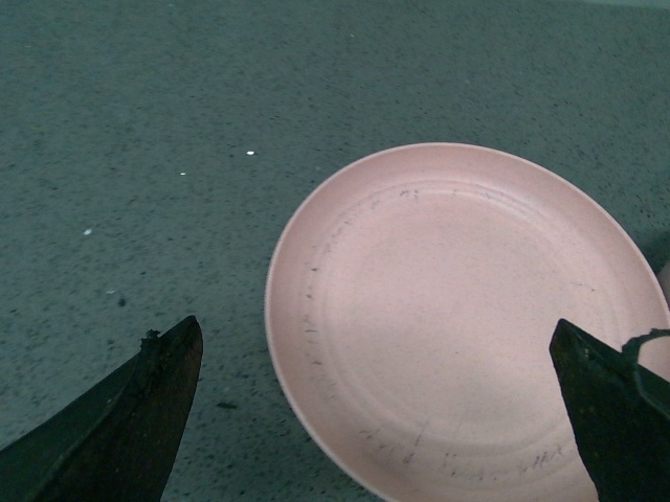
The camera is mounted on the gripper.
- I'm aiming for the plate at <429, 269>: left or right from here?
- Right, I think.
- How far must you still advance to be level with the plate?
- That'd be 147 millimetres.
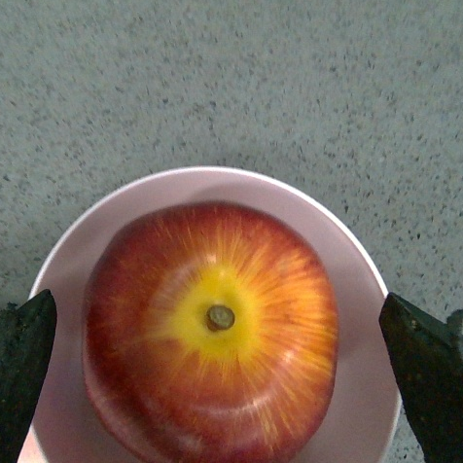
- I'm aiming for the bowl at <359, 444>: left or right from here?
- Right, I think.
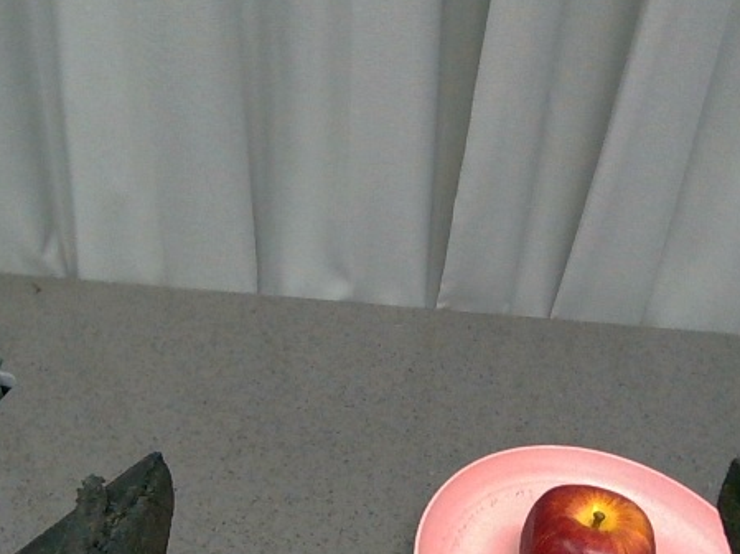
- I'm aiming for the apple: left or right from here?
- Right, I think.
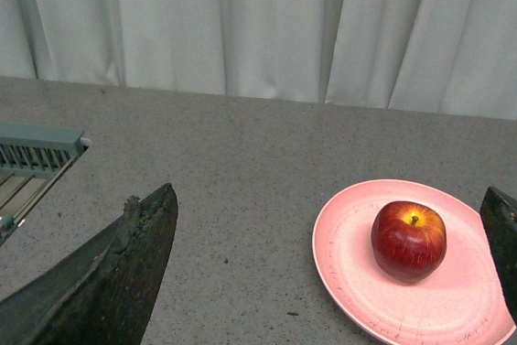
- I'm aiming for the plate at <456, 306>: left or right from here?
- Right, I think.
